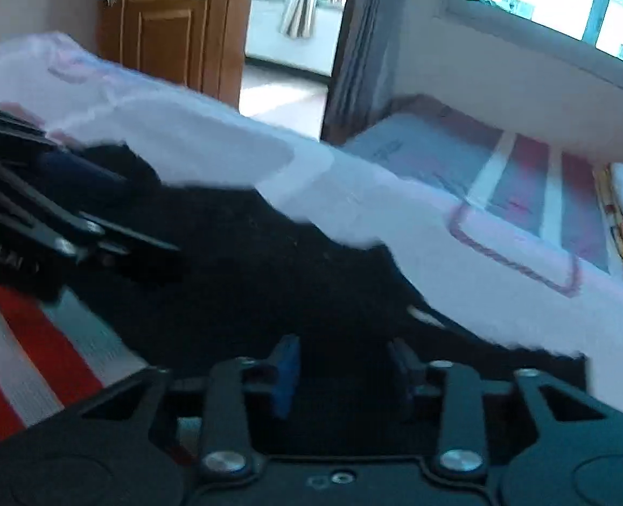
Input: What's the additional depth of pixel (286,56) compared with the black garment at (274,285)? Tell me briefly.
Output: I'd say 3.110 meters.
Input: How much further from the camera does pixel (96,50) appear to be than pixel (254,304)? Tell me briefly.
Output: By about 1.323 meters.
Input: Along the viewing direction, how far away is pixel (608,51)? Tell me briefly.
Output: Approximately 1.168 meters.
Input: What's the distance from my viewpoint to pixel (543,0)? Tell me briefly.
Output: The camera is 1.225 meters from pixel (543,0).
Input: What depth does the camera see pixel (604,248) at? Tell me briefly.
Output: Its depth is about 0.825 meters.
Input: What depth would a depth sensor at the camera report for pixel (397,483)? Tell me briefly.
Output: 0.054 meters.
